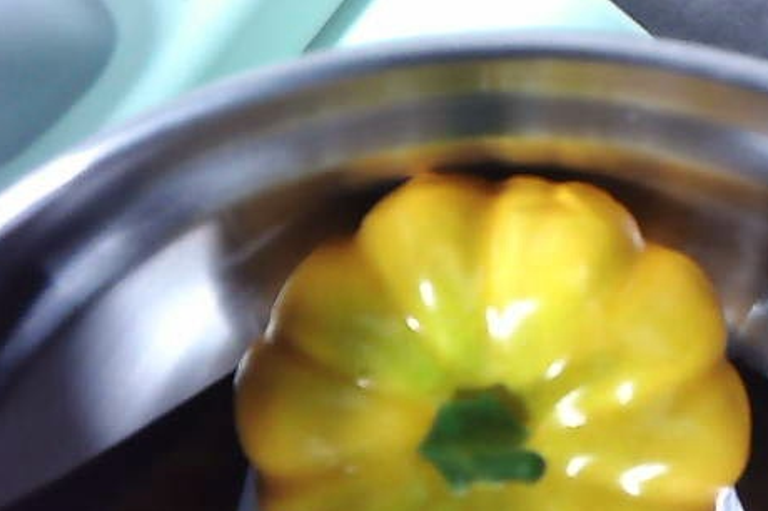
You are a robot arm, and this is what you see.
the pumpkin at (493,396) distance (gripper tips):
1.3 cm.
